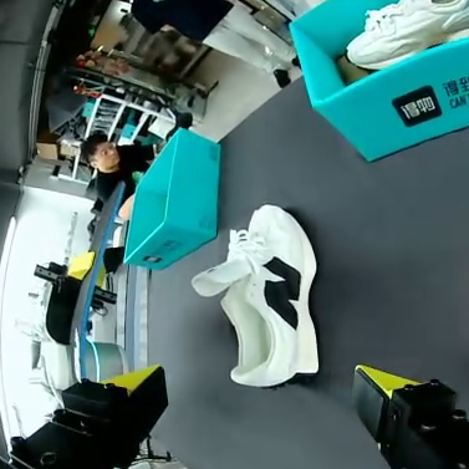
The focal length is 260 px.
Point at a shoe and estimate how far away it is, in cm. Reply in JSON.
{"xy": [281, 75], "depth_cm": 170.0}
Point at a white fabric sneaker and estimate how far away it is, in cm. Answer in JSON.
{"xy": [268, 274], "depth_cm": 36.3}
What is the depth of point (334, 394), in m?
0.336
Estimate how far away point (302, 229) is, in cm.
42.5
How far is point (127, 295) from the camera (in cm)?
126.5
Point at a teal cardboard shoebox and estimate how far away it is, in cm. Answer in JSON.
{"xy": [392, 100], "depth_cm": 21.9}
